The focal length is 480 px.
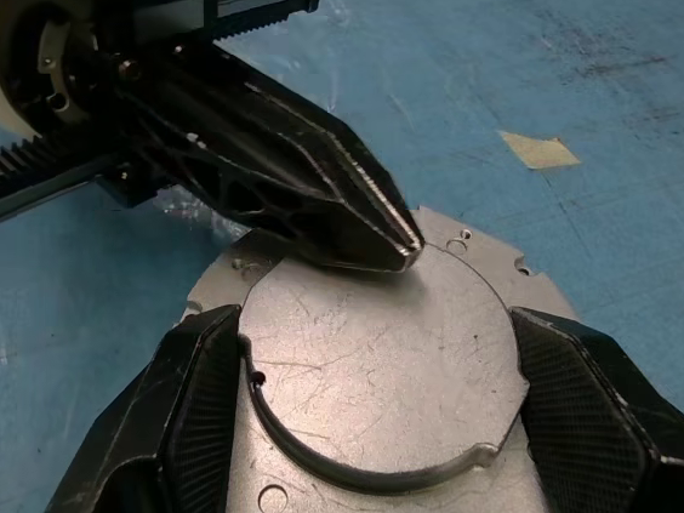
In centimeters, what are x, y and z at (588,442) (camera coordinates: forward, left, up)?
(7.2, -3.7, -2.8)

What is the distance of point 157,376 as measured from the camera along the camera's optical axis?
2.79 inches

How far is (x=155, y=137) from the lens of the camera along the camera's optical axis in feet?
0.33

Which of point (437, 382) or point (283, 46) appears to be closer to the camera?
point (437, 382)

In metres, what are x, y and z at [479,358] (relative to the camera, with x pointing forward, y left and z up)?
(0.093, -0.026, -0.020)

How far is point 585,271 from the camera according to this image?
0.565ft

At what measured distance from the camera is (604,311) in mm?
162

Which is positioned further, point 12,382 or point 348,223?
point 12,382

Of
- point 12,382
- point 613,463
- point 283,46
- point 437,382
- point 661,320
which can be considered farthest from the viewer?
point 283,46

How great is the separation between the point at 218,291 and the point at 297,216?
0.03m

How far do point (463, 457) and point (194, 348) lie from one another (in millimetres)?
49

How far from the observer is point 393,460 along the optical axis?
0.08m

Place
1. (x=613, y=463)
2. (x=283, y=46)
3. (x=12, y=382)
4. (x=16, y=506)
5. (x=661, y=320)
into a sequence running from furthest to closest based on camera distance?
(x=283, y=46) > (x=661, y=320) > (x=12, y=382) > (x=16, y=506) > (x=613, y=463)

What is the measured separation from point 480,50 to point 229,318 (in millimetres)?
240

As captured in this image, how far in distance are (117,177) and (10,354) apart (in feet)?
0.23

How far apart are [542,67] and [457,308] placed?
0.21 meters

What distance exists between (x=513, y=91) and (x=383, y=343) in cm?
19.7

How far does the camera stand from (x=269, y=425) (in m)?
0.09

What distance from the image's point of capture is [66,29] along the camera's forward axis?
0.10 metres

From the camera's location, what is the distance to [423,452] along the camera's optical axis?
0.264 feet

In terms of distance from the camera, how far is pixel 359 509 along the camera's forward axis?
79 millimetres

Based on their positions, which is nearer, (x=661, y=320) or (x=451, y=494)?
(x=451, y=494)

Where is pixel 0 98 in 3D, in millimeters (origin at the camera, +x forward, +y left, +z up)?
(109, 80, 37)
